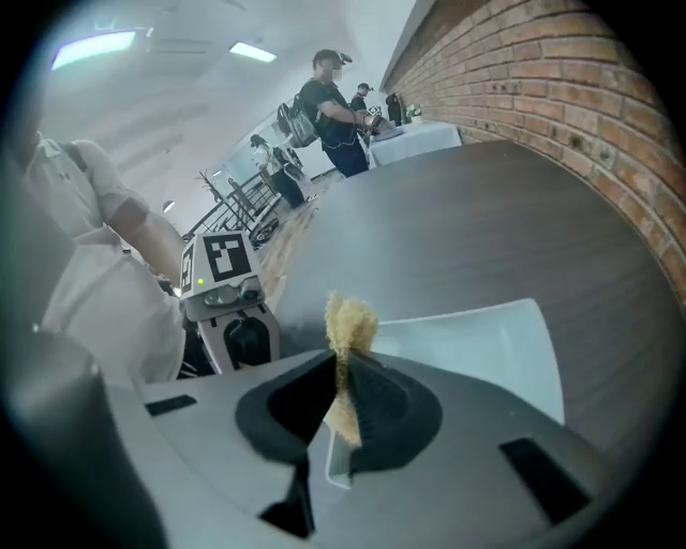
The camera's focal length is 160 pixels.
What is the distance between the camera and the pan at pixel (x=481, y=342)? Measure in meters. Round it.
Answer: Looks like 0.13 m.
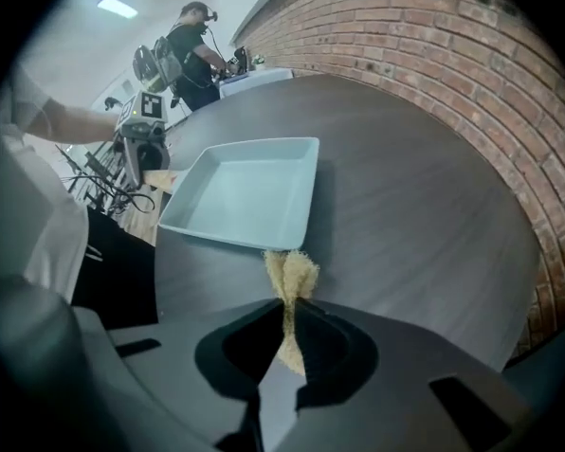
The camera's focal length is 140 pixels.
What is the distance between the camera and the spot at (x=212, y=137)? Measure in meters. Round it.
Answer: Looks like 0.32 m.
